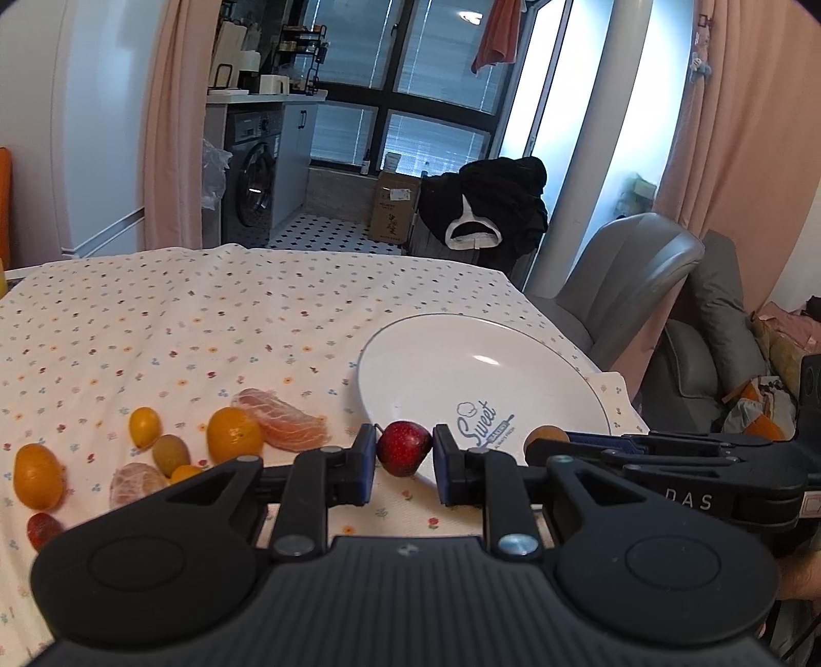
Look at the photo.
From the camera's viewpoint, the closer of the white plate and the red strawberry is the red strawberry.
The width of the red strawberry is 18 millimeters.
